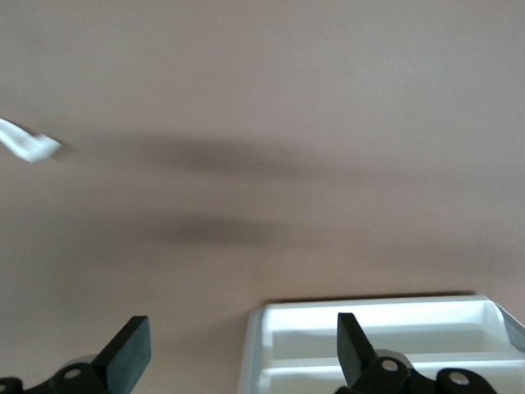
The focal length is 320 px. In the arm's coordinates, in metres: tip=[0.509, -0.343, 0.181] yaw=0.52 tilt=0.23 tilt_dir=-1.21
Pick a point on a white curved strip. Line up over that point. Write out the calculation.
White curved strip: at (29, 144)
Spot straight below the gripper: (261, 202)
Offset right in the picture ≈ -0.242 m
Offset up in the picture ≈ 0.068 m
Picture right, in the arm's axes = (cos(yaw), sin(yaw)) = (cos(0.52), sin(0.52)) = (0.868, 0.497)
Picture up, in the arm's axes = (-sin(yaw), cos(yaw)) = (-0.497, 0.868)
Move = offset right × picture right + offset up × picture up = -0.242 × (0.868, 0.497) + 0.068 × (-0.497, 0.868) = (-0.244, -0.061) m
Target = tip + move = (0.509, -0.343) + (-0.244, -0.061) = (0.265, -0.404) m
Distance to move = √((-0.244)² + (-0.061)²) = 0.252 m
Already lined up (within 0.02 m)? 0.252 ≥ 0.02, so no
